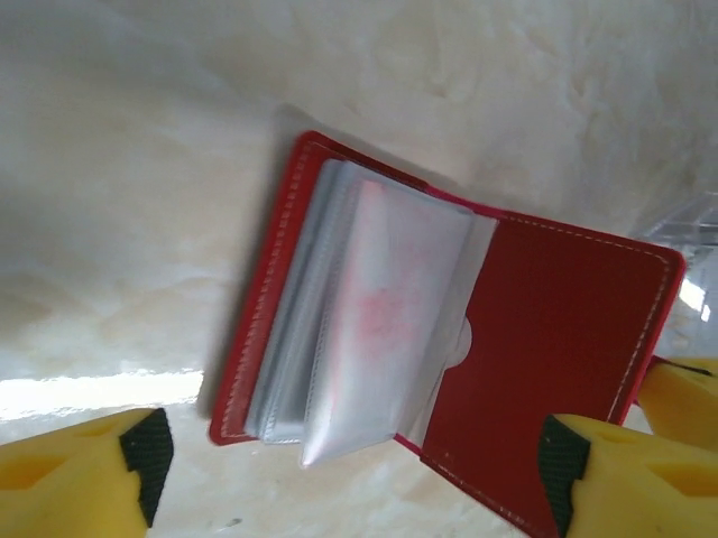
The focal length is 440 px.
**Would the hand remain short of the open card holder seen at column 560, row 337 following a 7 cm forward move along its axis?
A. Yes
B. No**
B

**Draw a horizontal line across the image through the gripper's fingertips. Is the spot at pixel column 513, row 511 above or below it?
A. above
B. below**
B

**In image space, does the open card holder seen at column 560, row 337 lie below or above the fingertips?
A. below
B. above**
B

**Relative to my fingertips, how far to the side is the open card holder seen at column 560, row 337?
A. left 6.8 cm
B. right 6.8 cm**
B

